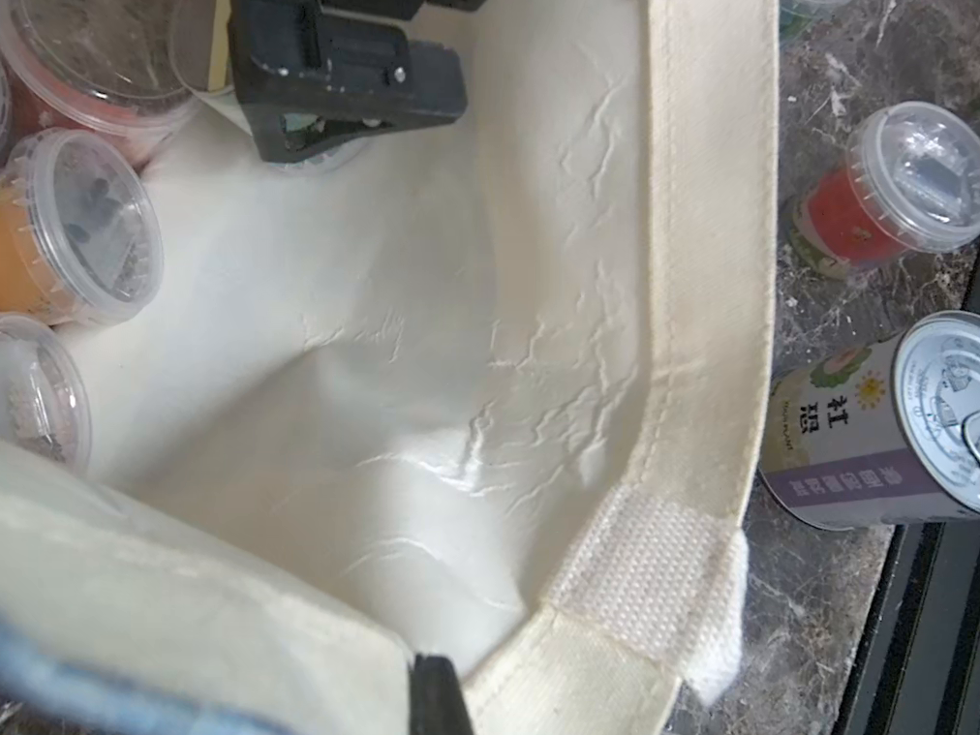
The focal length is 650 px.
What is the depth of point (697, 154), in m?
0.16
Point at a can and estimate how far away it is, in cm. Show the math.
Location: (890, 445)
Opposite edges: (907, 329), (918, 523)
Span in the image = √((918 - 907)² + (523 - 329)²) = 194 px
True span ≈ 7.1 cm
Depth = focal length × true span / span in the image = 650 × 7.1 / 194 = 23.8 cm
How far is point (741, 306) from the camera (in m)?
0.16
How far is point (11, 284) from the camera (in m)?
0.22
